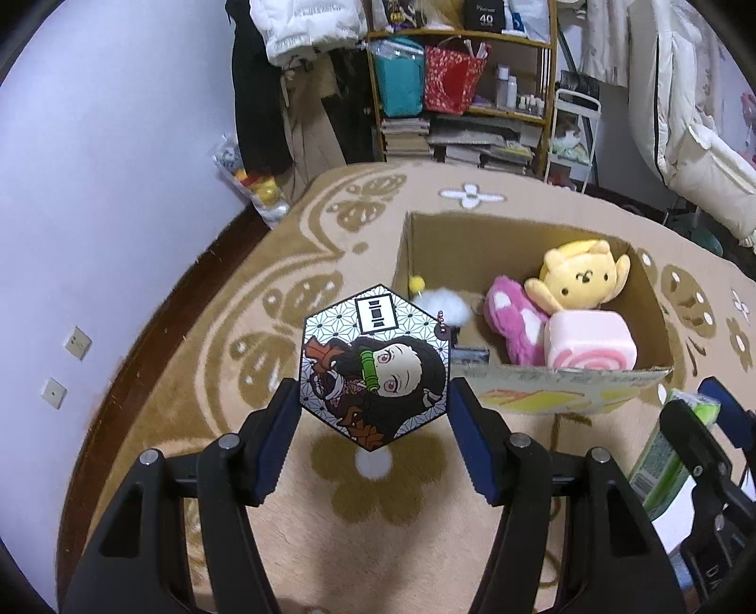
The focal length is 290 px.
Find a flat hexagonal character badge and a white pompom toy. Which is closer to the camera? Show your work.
Flat hexagonal character badge: pixel (373, 366), depth ~ 11.7 cm
White pompom toy: pixel (446, 307), depth ~ 26.3 cm
Compare the depths: 11.7 < 26.3
Closer: flat hexagonal character badge
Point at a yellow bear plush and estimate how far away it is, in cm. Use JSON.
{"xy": [584, 278], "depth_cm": 21.3}
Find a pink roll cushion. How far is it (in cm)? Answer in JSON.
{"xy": [591, 345], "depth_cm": 16.9}
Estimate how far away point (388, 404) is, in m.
0.112
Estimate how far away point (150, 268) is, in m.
0.836
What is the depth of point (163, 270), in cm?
89.6
